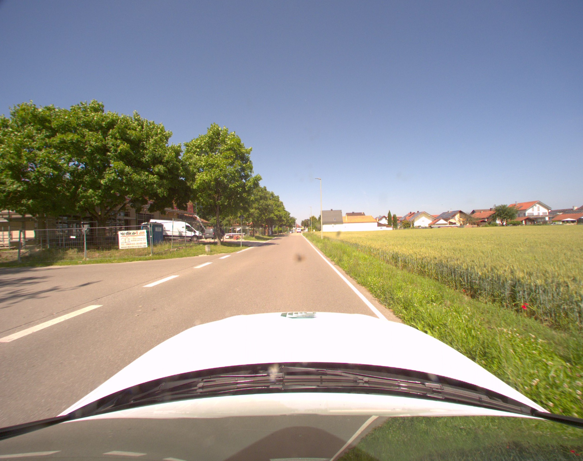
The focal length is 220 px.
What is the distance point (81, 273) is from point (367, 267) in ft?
36.2

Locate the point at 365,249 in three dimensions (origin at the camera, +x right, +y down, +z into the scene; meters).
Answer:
(4.10, 1.21, 12.83)

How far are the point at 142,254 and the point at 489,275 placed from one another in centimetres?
1641

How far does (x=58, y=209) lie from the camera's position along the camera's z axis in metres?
13.5

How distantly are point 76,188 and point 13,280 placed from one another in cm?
900

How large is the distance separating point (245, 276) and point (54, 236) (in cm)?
2101

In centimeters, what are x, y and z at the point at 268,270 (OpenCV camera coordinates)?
(-105, 155, 842)

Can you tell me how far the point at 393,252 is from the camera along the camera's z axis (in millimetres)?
9090

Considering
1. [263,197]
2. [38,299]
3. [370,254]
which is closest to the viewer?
[38,299]

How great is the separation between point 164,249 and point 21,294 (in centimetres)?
826

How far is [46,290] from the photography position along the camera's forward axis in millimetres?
6156

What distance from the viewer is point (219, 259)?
39.0ft

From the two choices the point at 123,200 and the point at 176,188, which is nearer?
the point at 123,200

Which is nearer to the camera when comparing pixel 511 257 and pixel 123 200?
pixel 511 257

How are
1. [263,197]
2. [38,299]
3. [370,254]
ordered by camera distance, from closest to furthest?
[38,299] < [370,254] < [263,197]

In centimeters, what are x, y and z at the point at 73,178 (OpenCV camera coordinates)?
(-1417, -317, 1393)

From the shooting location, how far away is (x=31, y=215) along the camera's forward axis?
13.6 m

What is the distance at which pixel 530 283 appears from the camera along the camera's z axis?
150 inches

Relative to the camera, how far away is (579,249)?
7981 mm

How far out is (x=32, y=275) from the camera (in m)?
8.68

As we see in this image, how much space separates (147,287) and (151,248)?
9.91 metres

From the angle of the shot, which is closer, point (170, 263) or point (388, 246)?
point (388, 246)

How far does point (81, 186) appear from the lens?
13.8 meters
